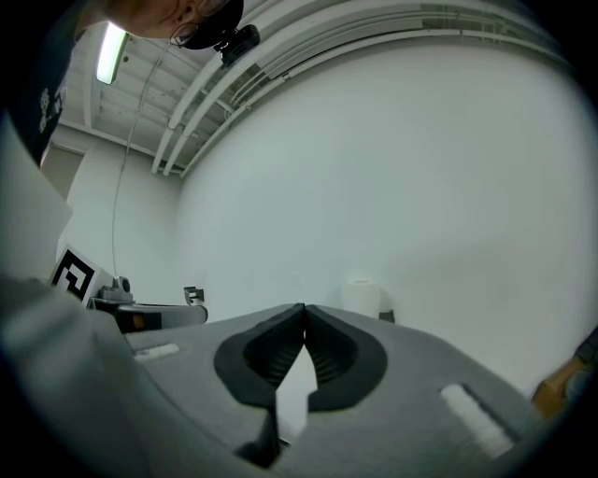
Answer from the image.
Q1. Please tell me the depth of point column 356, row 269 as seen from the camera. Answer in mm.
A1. 399 mm

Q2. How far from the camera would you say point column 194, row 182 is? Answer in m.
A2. 1.324 m

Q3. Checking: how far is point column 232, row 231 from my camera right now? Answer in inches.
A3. 29.2 in

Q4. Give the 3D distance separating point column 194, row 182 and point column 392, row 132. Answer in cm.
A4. 180.9 cm

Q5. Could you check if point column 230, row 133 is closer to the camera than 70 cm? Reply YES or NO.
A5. NO

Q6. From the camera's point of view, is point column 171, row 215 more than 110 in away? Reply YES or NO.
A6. NO

